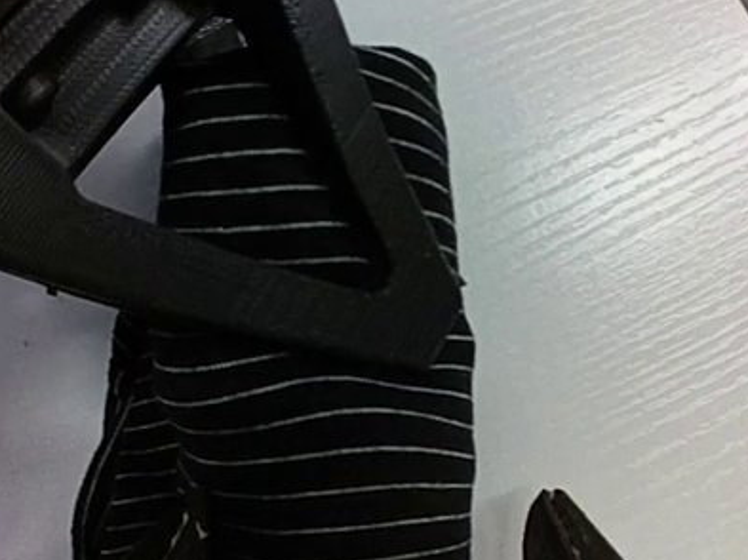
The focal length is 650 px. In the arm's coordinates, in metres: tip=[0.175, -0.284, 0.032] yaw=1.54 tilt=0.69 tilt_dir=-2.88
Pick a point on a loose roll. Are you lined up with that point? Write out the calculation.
Loose roll: at (324, 484)
Spot straight below the gripper: (370, 529)
Offset right in the image ≈ -0.004 m
Offset up in the image ≈ 0.009 m
Image right, in the arm's axes = (cos(yaw), sin(yaw)) = (cos(1.54), sin(1.54)) = (0.031, 1.000)
Image up, in the arm's axes = (-sin(yaw), cos(yaw)) = (-1.000, 0.031)
Move = offset right × image right + offset up × image up = -0.004 × (0.031, 1.000) + 0.009 × (-1.000, 0.031) = (-0.009, -0.004) m
New position = tip + move = (0.175, -0.284) + (-0.009, -0.004) = (0.166, -0.288) m
Distance to move = √((-0.009)² + (-0.004)²) = 0.010 m
Lined up (within 0.02 m)? 0.010 < 0.02, so yes
